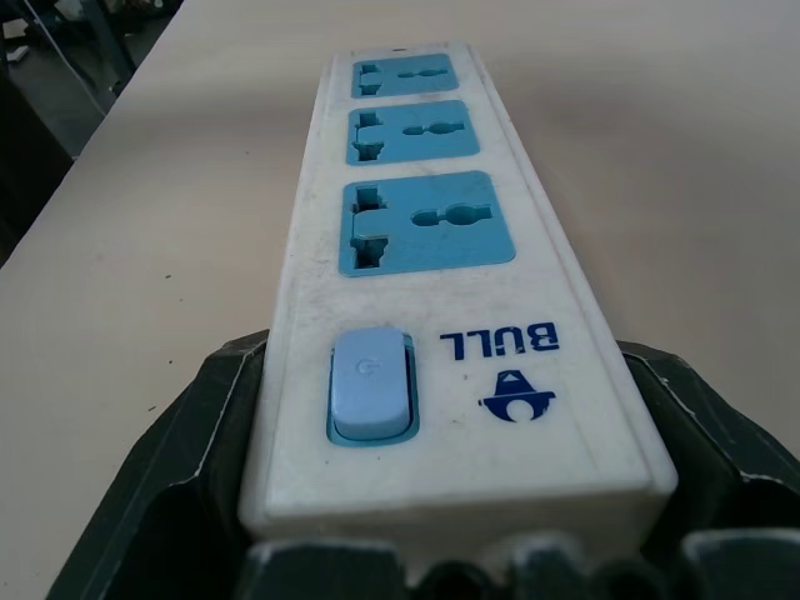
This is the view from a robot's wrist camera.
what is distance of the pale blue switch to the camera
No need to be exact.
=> 0.07 metres
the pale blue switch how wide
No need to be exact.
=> 0.01 metres
